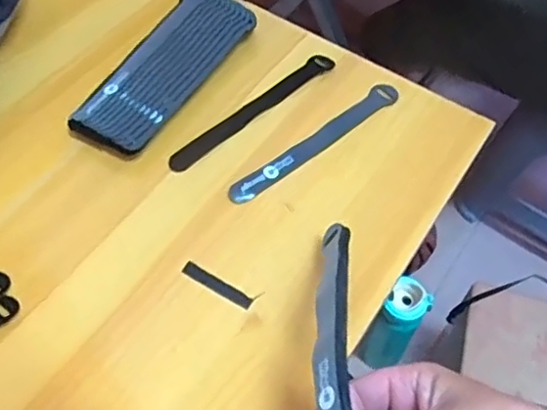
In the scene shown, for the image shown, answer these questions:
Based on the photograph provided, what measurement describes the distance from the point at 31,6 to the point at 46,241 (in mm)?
287

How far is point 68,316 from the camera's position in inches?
17.73

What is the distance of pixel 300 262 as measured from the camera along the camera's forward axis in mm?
480

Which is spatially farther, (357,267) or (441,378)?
(357,267)

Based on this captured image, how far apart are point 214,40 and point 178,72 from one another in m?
0.05

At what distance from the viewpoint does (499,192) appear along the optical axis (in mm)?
1019

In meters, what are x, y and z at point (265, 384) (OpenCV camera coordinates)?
(-0.005, 0.128, 0.430)

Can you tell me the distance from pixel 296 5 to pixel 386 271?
1.993 feet

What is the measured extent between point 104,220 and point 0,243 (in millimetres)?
80

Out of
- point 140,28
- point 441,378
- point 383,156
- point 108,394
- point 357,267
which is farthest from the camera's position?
point 140,28

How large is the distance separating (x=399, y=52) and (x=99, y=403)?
2.716ft

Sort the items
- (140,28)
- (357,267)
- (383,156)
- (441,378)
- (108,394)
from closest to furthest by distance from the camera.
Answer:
1. (441,378)
2. (108,394)
3. (357,267)
4. (383,156)
5. (140,28)

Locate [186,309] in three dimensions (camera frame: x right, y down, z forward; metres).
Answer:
(-0.066, 0.079, 0.458)

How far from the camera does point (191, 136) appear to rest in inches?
21.36

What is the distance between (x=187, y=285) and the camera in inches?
18.40

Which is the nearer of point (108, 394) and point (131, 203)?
point (108, 394)

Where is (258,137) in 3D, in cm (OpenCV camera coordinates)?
(-1.3, -6.1, 54.5)

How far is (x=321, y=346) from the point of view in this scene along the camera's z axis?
1.194ft

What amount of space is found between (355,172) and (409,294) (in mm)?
312

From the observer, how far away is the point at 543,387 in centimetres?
70.1

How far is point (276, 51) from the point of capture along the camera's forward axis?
0.61 m

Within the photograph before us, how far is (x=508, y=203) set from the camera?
1.02 m

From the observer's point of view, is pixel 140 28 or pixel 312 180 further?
pixel 140 28
